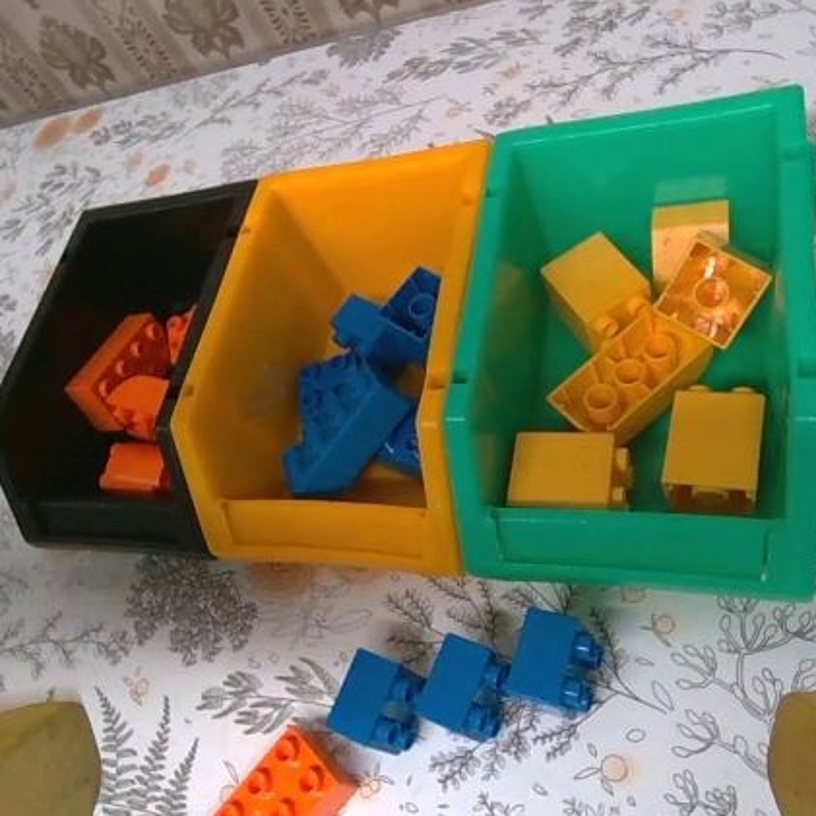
Which side should I shove the green container at 566,183 from, left or right, so it slides out of the frame across the closer side edge?
=> left
Would nudging the red-orange lego at 274,815 a little to the right in the camera's view make the gap between the red-orange lego at 274,815 and the gripper larger or smaller?
=> smaller
